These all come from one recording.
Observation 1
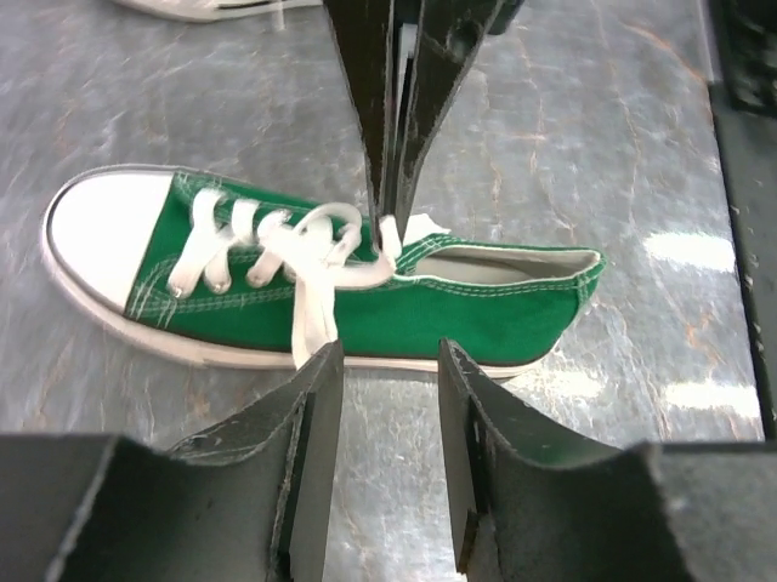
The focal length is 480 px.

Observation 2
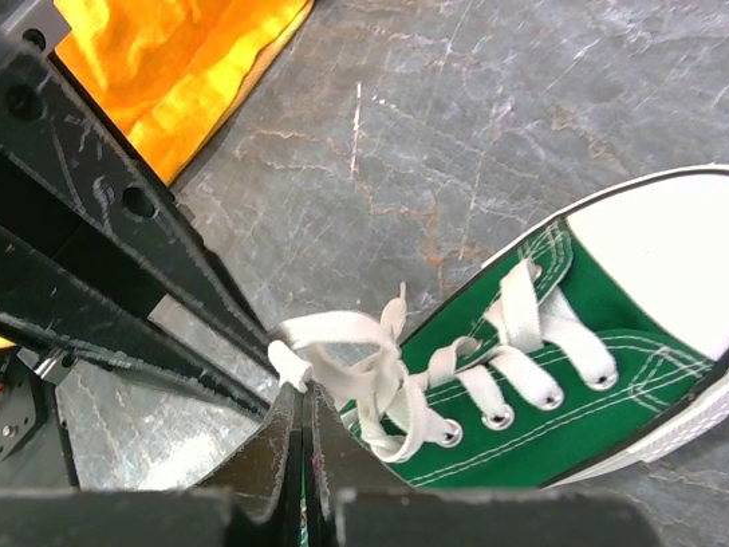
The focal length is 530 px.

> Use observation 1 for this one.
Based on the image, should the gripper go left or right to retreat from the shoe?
Right.
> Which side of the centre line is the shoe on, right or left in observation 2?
Right.
